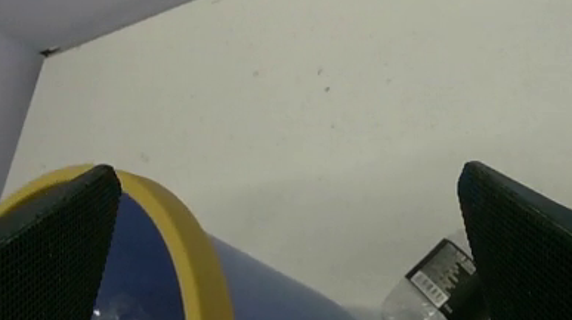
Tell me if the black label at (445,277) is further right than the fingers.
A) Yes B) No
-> A) Yes
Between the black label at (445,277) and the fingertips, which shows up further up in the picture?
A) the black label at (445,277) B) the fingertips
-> B) the fingertips
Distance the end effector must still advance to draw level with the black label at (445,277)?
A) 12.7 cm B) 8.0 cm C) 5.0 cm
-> B) 8.0 cm
